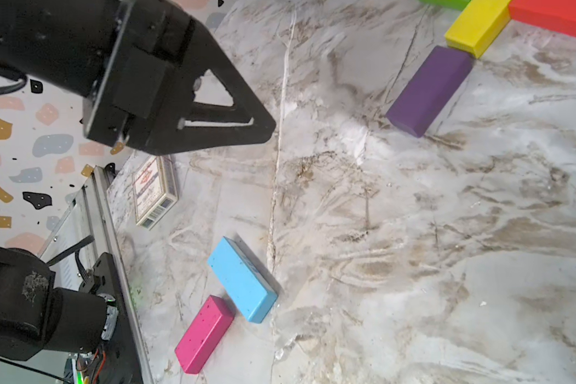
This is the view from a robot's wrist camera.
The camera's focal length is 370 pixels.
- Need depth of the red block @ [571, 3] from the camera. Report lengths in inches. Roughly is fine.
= 9
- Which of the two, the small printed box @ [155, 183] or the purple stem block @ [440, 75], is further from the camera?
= small printed box
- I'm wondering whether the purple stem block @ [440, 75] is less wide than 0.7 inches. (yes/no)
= No
